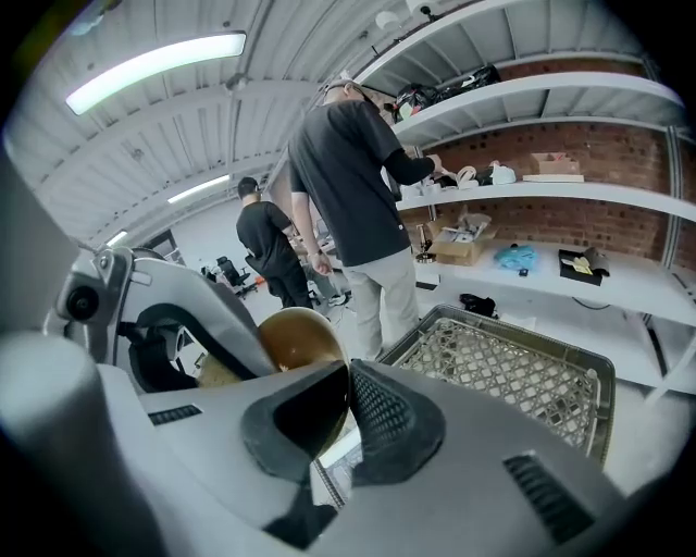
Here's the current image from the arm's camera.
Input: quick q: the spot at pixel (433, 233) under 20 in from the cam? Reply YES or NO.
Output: NO.
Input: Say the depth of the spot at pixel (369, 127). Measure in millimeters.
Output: 434 mm.
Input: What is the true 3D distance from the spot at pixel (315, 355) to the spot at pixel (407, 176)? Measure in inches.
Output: 24.3 in.
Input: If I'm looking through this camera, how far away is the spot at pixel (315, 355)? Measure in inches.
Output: 5.4 in.
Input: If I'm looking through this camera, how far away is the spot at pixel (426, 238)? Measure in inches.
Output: 37.9 in.
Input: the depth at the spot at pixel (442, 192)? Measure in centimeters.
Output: 72.7 cm.
